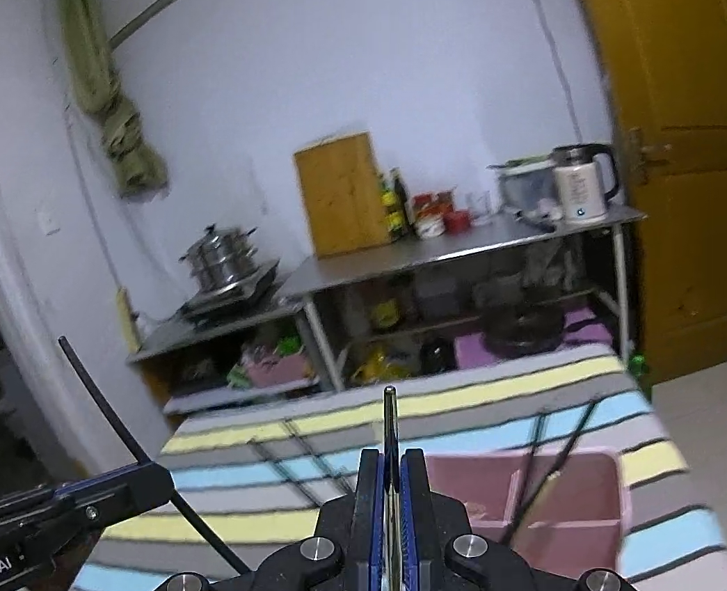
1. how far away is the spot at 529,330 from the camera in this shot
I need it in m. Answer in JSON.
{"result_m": 1.328}
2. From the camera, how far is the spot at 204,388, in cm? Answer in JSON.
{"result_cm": 154.1}
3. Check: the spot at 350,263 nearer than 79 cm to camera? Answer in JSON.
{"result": false}
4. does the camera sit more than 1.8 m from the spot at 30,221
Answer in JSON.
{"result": false}
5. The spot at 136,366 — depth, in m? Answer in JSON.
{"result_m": 1.444}
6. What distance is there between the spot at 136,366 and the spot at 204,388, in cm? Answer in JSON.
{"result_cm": 28.4}
